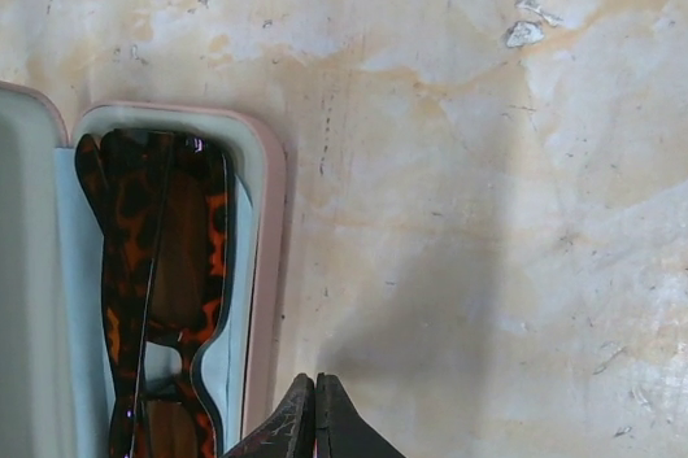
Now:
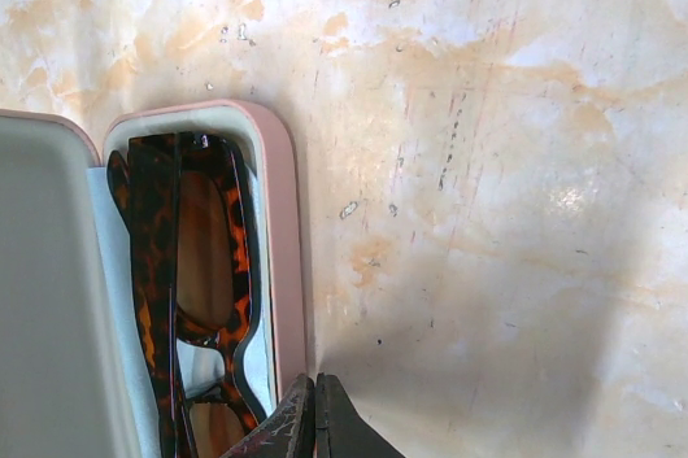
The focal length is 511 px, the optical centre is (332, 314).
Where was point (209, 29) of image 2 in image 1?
[102, 51]
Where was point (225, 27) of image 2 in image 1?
[117, 49]
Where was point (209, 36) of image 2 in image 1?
[102, 58]
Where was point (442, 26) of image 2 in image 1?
[308, 41]
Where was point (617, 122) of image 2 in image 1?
[449, 109]
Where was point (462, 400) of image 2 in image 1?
[360, 356]
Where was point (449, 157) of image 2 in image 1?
[325, 148]
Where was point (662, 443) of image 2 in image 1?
[518, 361]
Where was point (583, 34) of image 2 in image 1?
[416, 44]
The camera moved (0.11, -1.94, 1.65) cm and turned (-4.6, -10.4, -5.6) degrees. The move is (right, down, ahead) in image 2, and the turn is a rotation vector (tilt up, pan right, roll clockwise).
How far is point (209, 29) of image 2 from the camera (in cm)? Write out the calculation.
In image 1: (102, 51)
Lens distortion: small
With the camera's turn undone = (102, 51) rotated by (4.6, 10.4, 5.6) degrees = (226, -3)
Disparity in y = -3 - 29 = -32 px
Pixels from centre = -3 - 314 = -317 px
Depth = (focal length · move down - pixels from centre · move ahead) / disparity = (511 · (-1.94) - (-317) · 1.65) / (-32) = (-991.34 - (-523.05)) / (-32) = -468.29 / (-32) = 14.6 cm
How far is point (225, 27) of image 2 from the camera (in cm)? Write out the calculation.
In image 1: (117, 49)
Lens distortion: small
With the camera's turn undone = (117, 49) rotated by (4.6, 10.4, 5.6) degrees = (240, -5)
Disparity in y = -5 - 27 = -32 px
Pixels from centre = -5 - 314 = -319 px
Depth = (focal length · move down - pixels from centre · move ahead) / disparity = (511 · (-1.94) - (-319) · 1.65) / (-32) = (-991.34 - (-526.35)) / (-32) = -464.99 / (-32) = 14.5 cm
